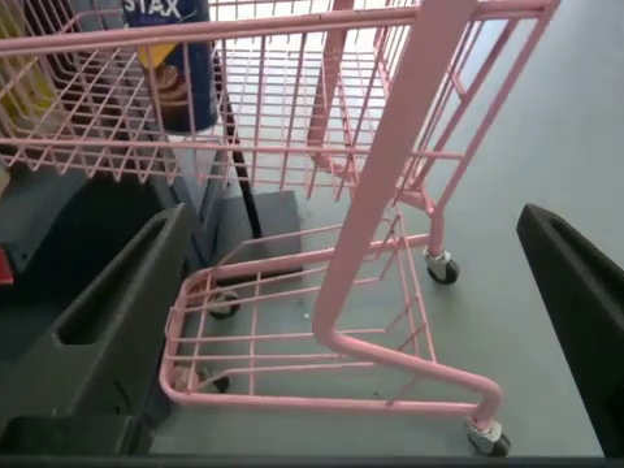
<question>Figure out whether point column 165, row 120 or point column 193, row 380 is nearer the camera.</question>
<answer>point column 165, row 120</answer>
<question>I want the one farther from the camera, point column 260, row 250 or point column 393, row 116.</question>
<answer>point column 260, row 250</answer>
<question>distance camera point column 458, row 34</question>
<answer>around 23.6 cm</answer>
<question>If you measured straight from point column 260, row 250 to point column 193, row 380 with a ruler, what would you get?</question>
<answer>around 38.9 cm</answer>
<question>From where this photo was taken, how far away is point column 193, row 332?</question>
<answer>around 85.0 cm</answer>
